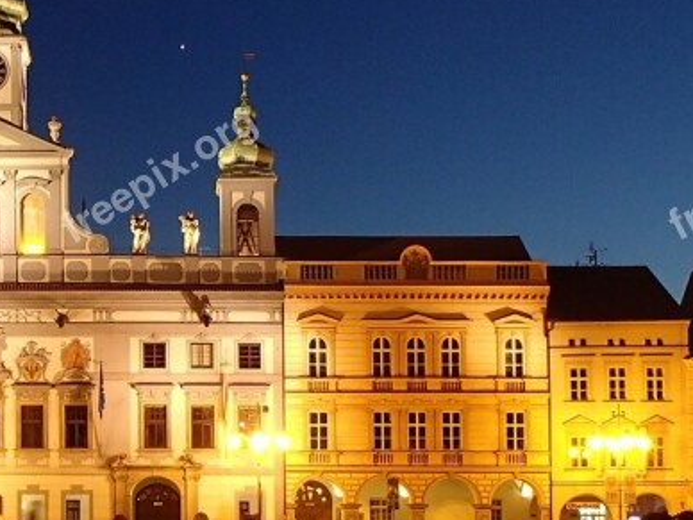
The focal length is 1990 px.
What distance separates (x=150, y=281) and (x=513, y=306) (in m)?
13.7

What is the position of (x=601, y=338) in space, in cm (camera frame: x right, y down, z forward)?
(950, 294, 7545)

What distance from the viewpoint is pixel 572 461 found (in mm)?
75120

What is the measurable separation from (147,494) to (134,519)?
1090 mm

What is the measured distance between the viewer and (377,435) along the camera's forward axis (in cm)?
7491

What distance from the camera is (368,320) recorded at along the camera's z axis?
74900 millimetres

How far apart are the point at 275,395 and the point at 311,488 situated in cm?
385

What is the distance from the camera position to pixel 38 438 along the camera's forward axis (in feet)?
241

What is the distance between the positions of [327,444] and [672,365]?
13.2 meters

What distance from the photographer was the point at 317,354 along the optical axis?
75156mm

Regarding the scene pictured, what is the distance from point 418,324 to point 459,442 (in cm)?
466

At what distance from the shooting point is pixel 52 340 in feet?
242

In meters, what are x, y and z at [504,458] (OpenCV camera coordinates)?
(5.88, 7.40, 75.00)

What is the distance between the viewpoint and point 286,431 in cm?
7455

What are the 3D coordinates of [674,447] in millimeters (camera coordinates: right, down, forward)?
(12094, 6935, 74808)

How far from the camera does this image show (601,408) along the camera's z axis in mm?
74980

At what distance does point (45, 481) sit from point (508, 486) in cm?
1730

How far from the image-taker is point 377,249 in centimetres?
7633
